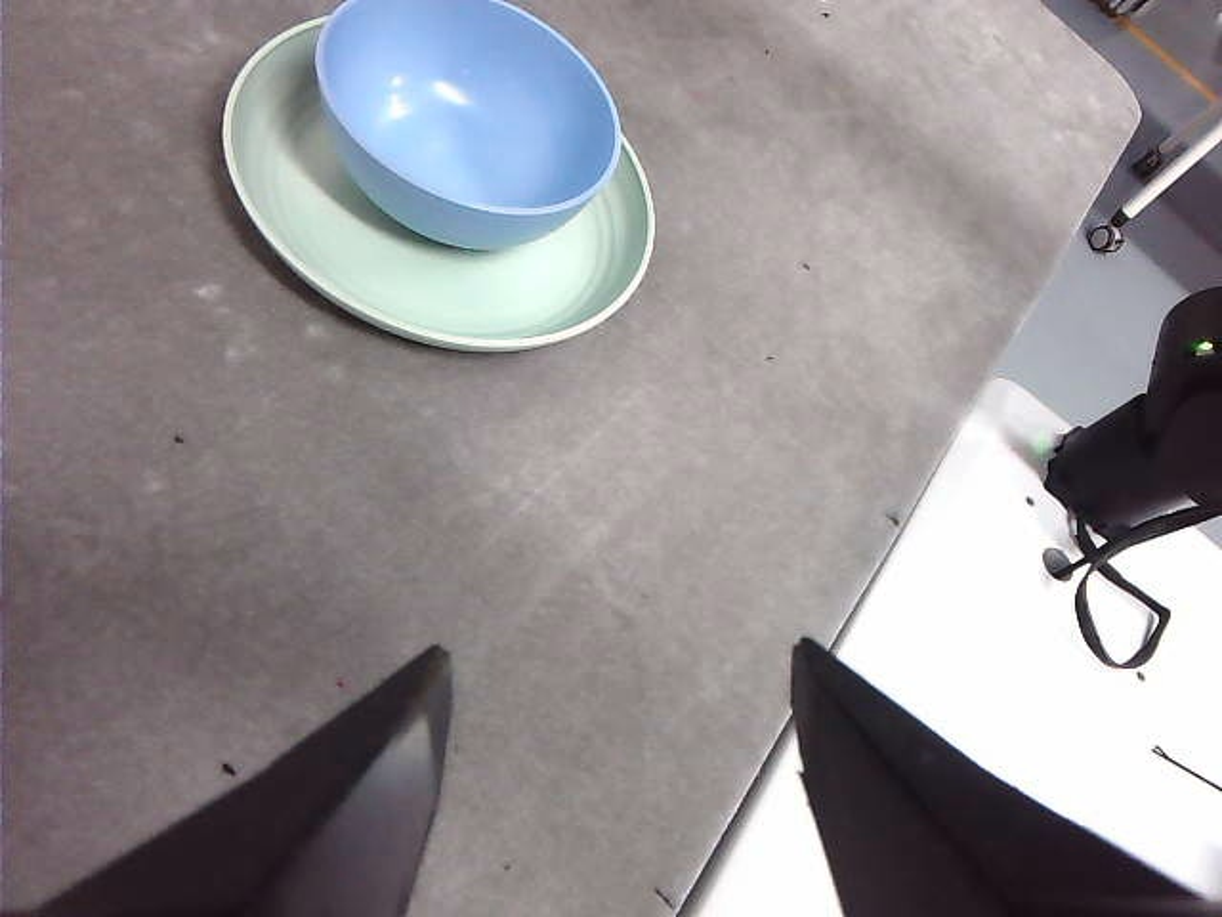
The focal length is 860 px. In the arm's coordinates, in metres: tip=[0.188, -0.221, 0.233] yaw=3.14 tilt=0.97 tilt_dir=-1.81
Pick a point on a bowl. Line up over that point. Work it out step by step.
Bowl: pixel (468, 121)
Where the gripper would land: (426, 876)
Gap right in the picture ≈ -0.024 m (measured parallel to the ground, though from here the point appears right of the landing spot)
Gap up in the picture ≈ 0.348 m
Picture right, in the arm's axes = (cos(yaw), sin(yaw)) = (cos(3.14), sin(3.14)) = (-1.000, 0.002)
Picture up, in the arm's axes = (-sin(yaw), cos(yaw)) = (-0.002, -1.000)
Move = gap right · picture right + gap up · picture up = -0.024 · (-1.000, 0.002) + 0.348 · (-0.002, -1.000) = (0.023, -0.348) m
Goal = tip + move = (0.188, -0.221) + (0.023, -0.348) = (0.211, -0.569) m
Distance to move = √(0.023² + (-0.348)²) = 0.349 m
Lined up to begin with (within 0.02 m)? 0.349 ≥ 0.02, so no
